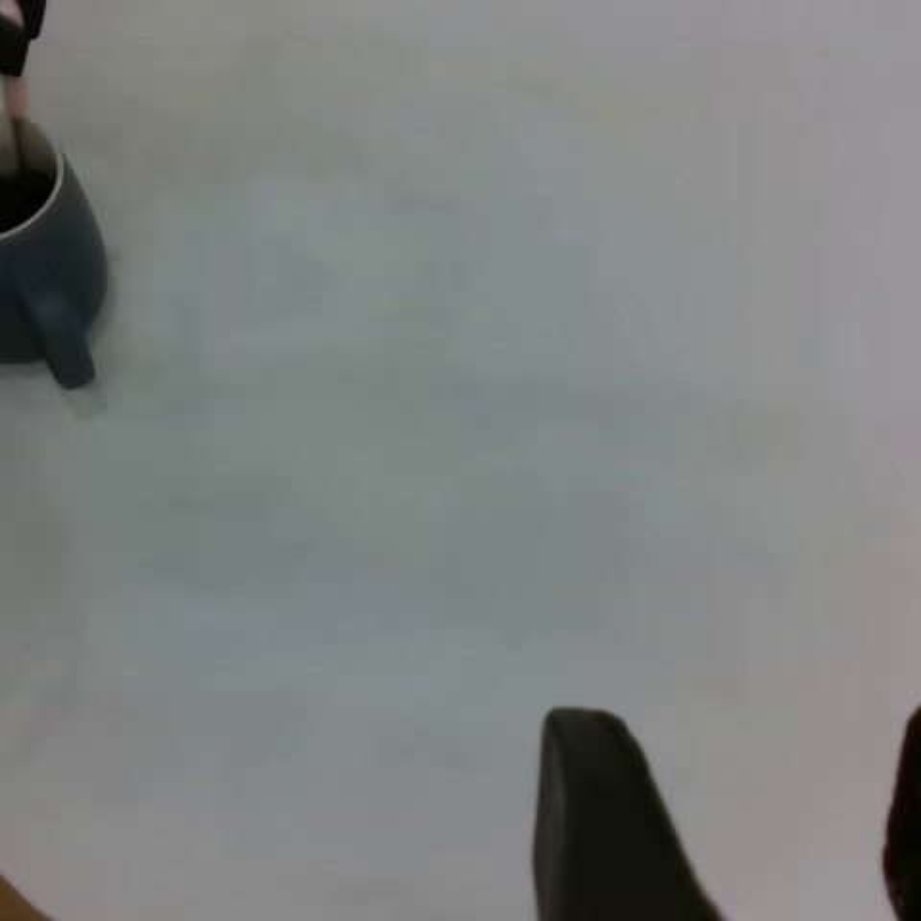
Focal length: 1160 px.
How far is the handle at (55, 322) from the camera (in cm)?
53.5
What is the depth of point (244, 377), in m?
0.57
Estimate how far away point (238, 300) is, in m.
0.59
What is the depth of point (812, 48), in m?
0.68
